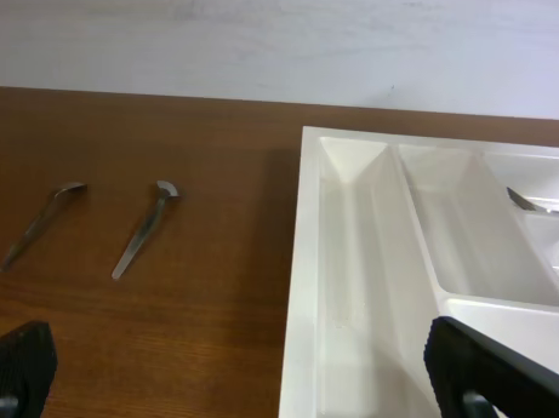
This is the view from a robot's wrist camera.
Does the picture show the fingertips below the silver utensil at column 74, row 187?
Yes.
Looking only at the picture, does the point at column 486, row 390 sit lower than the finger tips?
Yes.
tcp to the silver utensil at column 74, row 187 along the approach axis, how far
311 millimeters.
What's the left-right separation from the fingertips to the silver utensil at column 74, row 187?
Left 181 millimeters.
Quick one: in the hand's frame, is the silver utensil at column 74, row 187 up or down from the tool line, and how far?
Down 99 millimeters.
